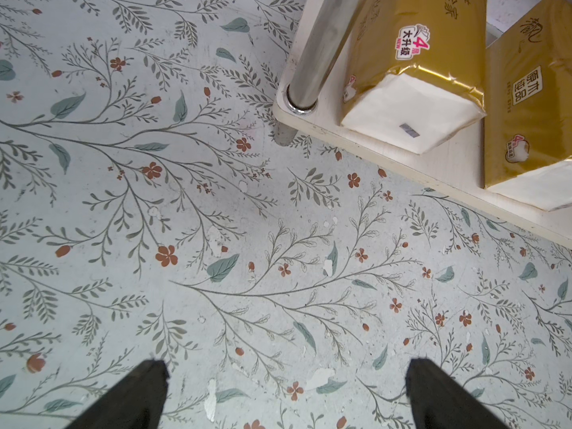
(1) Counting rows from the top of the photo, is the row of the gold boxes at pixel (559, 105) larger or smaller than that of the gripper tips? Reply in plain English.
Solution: The row number is smaller for the gold boxes at pixel (559, 105).
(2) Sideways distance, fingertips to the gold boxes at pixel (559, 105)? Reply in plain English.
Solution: The lateral move that lines the hand up with the gold boxes at pixel (559, 105) is 0.209 m to the right.
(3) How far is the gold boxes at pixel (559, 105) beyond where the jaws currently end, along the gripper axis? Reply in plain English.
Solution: The along-axis distance from the fingertips to the gold boxes at pixel (559, 105) works out to 0.163 m.
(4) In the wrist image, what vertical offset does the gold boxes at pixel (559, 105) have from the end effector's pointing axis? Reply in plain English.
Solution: In end-effector coordinates, the vertical delta from the gripper's pointing axis to the gold boxes at pixel (559, 105) is 0.070 m up.
